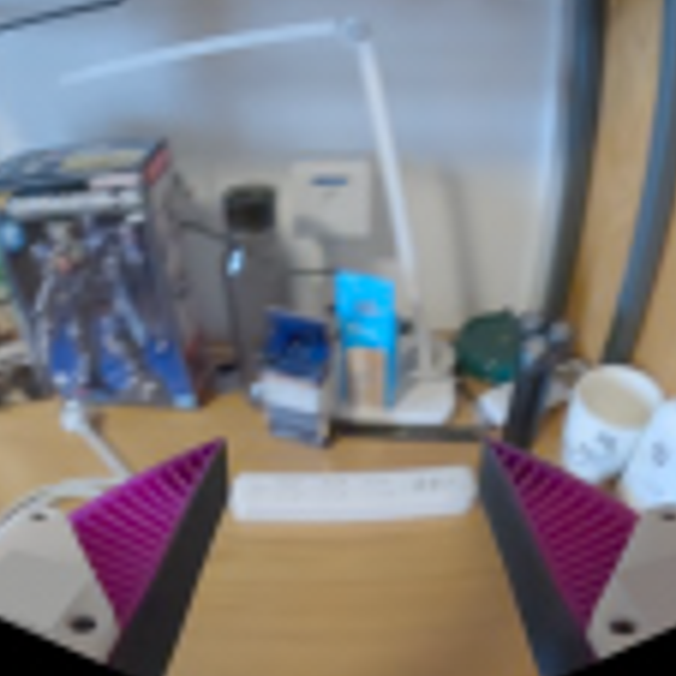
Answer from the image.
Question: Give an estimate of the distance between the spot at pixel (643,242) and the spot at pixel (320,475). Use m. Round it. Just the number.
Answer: 0.38

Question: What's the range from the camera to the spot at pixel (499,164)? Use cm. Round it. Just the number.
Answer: 61

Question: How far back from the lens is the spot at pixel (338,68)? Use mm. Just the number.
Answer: 536

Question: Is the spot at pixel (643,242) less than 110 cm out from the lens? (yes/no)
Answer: yes

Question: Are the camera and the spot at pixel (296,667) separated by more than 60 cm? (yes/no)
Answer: no

